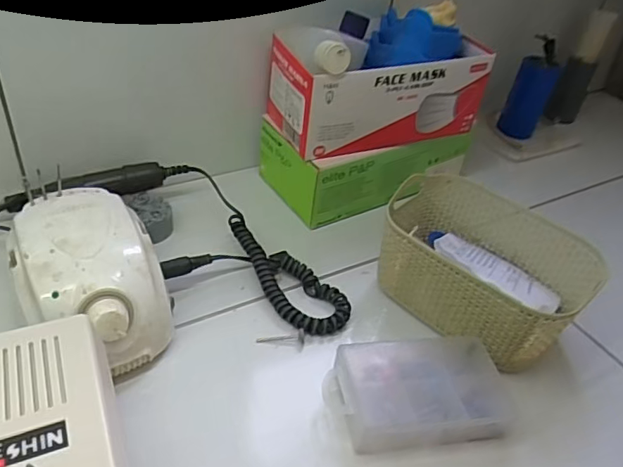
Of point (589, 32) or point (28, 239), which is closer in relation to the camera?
point (28, 239)

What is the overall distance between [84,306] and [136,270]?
0.147ft

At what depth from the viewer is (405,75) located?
482 millimetres

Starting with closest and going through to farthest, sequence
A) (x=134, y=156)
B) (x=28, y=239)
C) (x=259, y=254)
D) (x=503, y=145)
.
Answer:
(x=28, y=239) < (x=259, y=254) < (x=134, y=156) < (x=503, y=145)

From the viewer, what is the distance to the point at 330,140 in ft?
1.634

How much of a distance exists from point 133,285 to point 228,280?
0.118 metres

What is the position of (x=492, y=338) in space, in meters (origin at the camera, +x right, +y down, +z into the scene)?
(0.140, 0.081, 0.416)

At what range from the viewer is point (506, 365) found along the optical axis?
1.391 ft

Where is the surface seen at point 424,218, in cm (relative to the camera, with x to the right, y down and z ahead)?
(11.2, -1.5, 52.8)

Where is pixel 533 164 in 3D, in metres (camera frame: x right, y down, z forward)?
(0.372, -0.116, 0.910)

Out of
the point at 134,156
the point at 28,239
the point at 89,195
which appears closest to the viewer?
the point at 28,239

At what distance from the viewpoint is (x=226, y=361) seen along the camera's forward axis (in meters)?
0.415

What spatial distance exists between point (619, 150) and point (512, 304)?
497 mm

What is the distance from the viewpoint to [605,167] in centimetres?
78.5

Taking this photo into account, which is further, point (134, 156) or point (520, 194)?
point (520, 194)

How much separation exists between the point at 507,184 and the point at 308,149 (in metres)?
0.591

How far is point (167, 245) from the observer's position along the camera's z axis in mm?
509

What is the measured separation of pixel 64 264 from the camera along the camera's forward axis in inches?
14.29

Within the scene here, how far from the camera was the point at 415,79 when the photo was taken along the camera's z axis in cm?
49.0

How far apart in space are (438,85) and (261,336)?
28.5 cm

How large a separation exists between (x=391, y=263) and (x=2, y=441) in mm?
312

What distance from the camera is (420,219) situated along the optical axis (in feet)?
1.730

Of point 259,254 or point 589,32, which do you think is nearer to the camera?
point 259,254
